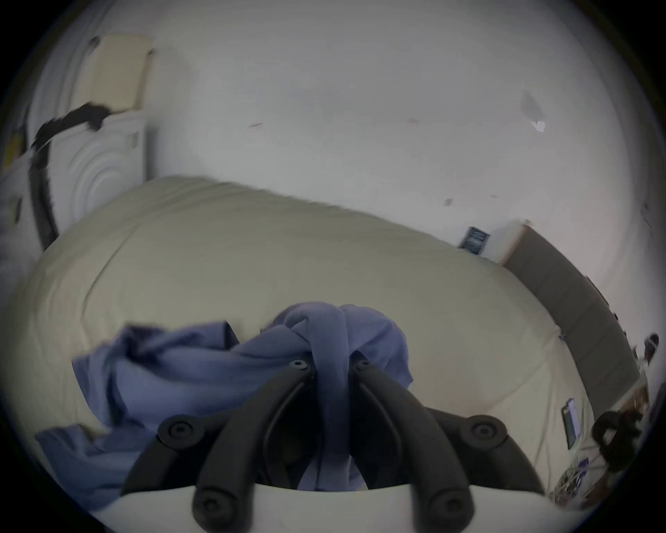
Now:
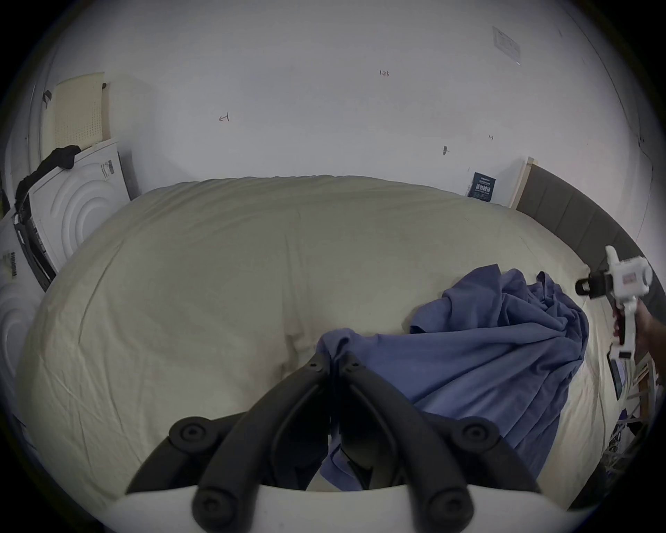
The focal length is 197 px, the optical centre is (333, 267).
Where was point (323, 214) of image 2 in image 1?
[330, 248]
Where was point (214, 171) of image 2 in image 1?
[233, 174]
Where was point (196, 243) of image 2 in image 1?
[214, 249]
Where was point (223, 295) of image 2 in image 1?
[239, 306]
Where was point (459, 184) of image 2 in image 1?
[453, 234]
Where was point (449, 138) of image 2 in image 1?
[455, 192]
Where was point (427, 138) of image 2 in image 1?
[434, 189]
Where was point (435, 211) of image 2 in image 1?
[427, 260]
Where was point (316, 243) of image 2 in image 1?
[322, 276]
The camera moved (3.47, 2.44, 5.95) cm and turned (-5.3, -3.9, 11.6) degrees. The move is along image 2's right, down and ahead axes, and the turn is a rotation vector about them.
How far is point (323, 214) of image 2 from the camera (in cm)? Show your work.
In image 1: (330, 248)
Lens distortion: small
Without the rotation = (330, 248) rotated by (5.3, 3.9, -11.6) degrees = (338, 229)
Disparity in x = 338 - 323 = 15 px
Pixels from centre = 338 - 333 = 5 px
Depth = (focal length × move right - pixels from centre × move ahead) / disparity = (197 × 3.47 - 5 × 5.95) / 15 = (683.59 - 29.75) / 15 = 653.84 / 15 = 43.6 cm
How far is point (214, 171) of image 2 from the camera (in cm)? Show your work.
In image 1: (233, 174)
Lens distortion: too large to triangulate
Depth ≈ 72.3 cm
